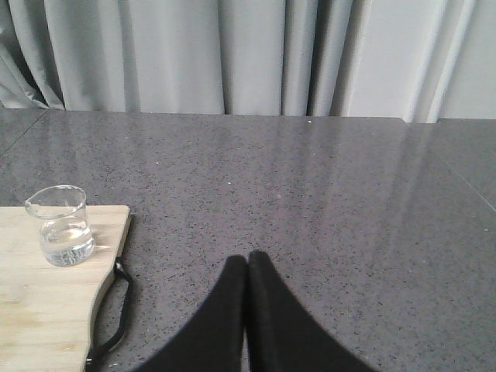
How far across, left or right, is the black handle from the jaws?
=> Left: 114 millimetres
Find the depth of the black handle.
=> 288 millimetres
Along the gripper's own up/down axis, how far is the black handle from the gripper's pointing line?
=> Down: 153 millimetres
